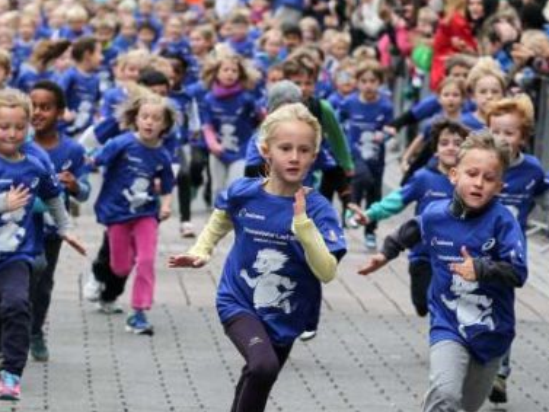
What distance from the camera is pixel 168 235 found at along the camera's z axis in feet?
65.7

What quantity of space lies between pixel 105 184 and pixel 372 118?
6.06 meters

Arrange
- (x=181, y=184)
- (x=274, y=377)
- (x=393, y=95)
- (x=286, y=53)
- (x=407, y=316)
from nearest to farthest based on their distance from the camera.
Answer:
(x=274, y=377) < (x=407, y=316) < (x=181, y=184) < (x=286, y=53) < (x=393, y=95)

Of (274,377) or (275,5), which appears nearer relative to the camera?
(274,377)

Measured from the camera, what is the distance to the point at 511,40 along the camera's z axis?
20973 mm

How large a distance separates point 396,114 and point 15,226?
1790cm

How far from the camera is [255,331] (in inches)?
362

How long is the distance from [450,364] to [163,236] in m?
10.6

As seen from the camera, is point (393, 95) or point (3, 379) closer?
point (3, 379)

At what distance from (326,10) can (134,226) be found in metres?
16.9

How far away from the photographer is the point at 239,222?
9.31 m

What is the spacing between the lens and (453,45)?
75.9 ft

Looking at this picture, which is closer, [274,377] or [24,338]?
[274,377]

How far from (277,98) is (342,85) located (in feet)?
25.5

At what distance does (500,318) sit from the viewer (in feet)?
31.6

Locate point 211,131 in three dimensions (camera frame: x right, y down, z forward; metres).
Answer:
(-0.53, -0.63, 20.28)

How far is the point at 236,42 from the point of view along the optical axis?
26896 millimetres

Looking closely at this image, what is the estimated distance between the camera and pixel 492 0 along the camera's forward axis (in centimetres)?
2348

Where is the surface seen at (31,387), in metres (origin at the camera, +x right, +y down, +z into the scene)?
(-1.21, 0.91, 11.96)

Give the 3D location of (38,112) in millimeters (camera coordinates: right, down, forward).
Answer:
(-1295, -512, 13204)

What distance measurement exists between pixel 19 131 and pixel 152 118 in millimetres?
2826

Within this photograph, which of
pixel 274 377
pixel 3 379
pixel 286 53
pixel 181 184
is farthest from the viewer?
pixel 286 53

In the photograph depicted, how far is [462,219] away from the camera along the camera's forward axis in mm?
9719
